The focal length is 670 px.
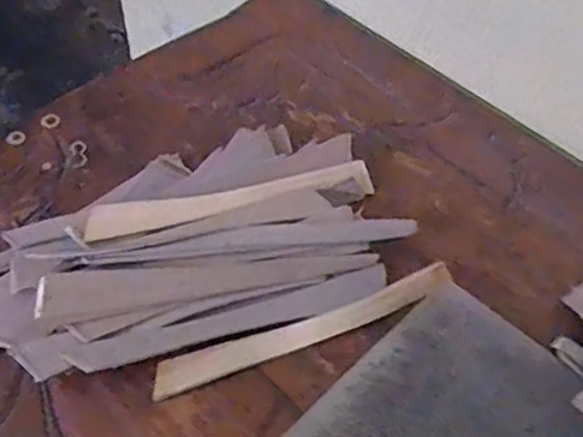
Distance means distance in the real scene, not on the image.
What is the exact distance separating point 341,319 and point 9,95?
931 mm

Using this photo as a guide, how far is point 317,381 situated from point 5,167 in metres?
0.255

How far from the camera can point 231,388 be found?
36.8 centimetres

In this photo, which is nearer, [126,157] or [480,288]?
[480,288]

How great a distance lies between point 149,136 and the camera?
1.566 ft

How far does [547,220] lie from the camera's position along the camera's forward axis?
0.461 m

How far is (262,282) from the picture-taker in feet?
1.286

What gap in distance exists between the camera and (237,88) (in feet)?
1.681

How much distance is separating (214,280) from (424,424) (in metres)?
0.136

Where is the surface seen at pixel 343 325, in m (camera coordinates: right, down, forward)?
(0.029, 0.062, 0.393)

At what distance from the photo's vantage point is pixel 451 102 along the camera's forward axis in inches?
20.59

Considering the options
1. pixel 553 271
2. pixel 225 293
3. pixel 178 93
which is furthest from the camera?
pixel 178 93

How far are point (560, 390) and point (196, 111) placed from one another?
29.9 cm

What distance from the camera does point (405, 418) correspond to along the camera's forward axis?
1.157 feet

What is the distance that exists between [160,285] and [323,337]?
0.323 ft

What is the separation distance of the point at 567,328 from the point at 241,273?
189 millimetres

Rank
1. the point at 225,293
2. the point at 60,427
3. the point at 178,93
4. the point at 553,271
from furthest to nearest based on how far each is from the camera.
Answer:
1. the point at 178,93
2. the point at 553,271
3. the point at 225,293
4. the point at 60,427

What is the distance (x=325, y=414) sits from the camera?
13.71 inches

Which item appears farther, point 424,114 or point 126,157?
point 424,114

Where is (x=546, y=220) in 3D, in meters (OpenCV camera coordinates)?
(0.168, 0.001, 0.461)

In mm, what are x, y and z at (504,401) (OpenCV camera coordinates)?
(109, 94, 360)

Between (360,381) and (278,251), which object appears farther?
(278,251)

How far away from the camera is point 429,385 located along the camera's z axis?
364 mm
